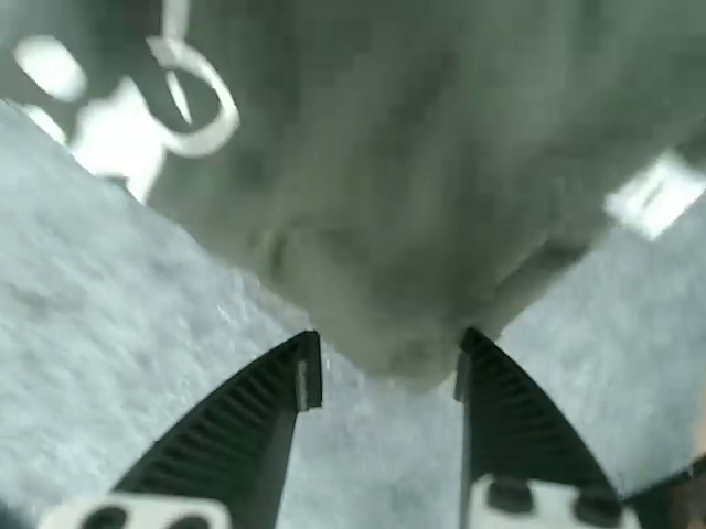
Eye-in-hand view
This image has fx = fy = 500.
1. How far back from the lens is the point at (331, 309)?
Looks like 16.3cm.
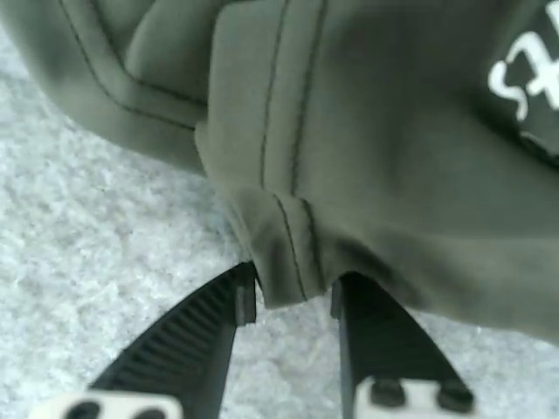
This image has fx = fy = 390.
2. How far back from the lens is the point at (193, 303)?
Looks like 10.7cm.
